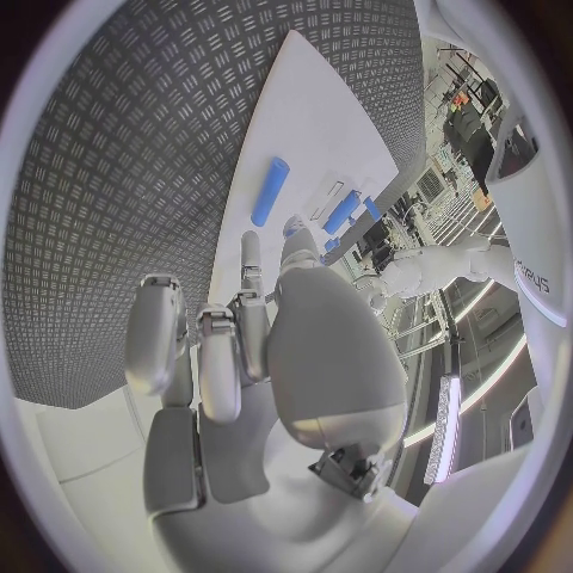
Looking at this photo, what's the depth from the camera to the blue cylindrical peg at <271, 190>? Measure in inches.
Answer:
4.6
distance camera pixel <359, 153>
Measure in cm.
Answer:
15.4
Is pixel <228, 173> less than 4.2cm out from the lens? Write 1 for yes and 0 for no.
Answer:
0
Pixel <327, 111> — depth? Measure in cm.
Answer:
9.2
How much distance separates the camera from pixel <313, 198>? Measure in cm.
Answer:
18.1
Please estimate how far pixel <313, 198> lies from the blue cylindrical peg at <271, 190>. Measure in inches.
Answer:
3.2
